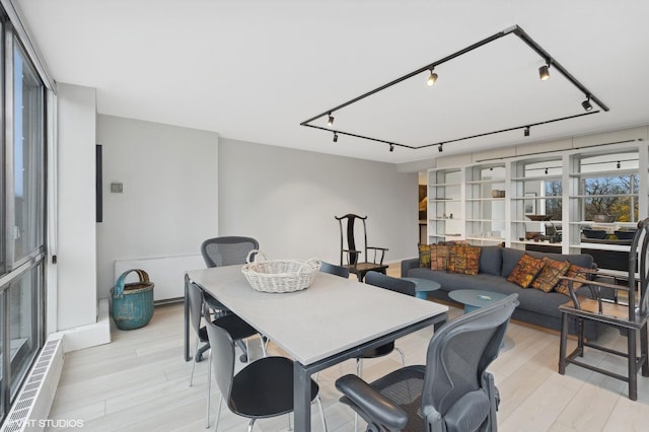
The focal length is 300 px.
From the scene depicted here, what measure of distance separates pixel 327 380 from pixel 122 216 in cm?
320

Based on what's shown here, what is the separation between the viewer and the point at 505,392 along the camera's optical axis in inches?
81.7

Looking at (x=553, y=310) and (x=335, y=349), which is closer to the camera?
(x=335, y=349)

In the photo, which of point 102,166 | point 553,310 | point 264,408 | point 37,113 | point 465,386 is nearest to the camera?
point 465,386

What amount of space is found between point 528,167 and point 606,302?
3499mm

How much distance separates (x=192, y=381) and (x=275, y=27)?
2536 mm

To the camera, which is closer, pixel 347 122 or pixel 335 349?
pixel 335 349

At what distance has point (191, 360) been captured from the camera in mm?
2561

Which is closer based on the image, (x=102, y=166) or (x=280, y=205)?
(x=102, y=166)

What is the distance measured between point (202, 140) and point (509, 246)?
5.38 metres

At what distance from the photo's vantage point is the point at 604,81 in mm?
2598

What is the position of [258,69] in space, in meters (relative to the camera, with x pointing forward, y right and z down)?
(2.42, -0.54, -1.19)

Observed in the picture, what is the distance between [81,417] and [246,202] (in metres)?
3.42

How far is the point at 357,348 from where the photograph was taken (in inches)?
45.4

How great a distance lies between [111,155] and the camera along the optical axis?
3648 millimetres

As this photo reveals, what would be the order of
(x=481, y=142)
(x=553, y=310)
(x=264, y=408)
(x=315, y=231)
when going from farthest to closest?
(x=315, y=231)
(x=481, y=142)
(x=553, y=310)
(x=264, y=408)

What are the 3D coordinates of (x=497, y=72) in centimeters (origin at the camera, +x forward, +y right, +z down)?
(243, 141, -117)

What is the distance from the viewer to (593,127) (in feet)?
13.3

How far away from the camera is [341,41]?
6.55 feet

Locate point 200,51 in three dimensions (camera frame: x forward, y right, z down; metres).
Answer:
(2.16, -0.90, -1.19)

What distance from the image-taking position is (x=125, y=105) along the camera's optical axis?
10.8 ft

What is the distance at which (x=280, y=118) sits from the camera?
3684 millimetres

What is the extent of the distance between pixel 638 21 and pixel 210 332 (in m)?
2.95
